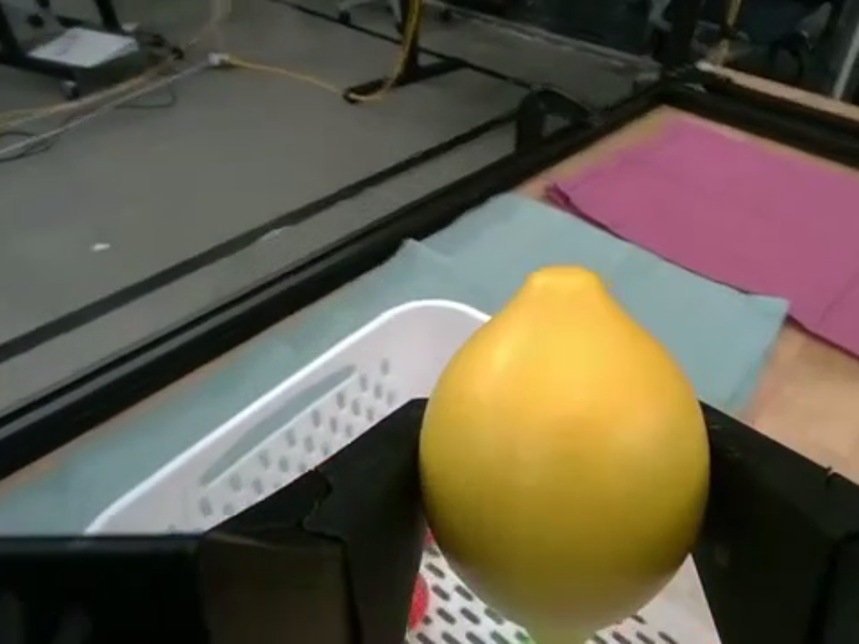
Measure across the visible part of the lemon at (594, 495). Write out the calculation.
Physical size ≈ 3.9 cm
Edges: (459, 352), (671, 577)
Size in the image = √((671 - 459)² + (577 - 352)²) = 309 px
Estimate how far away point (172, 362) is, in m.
0.29
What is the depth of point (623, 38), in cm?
326.5
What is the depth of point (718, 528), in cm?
8.5
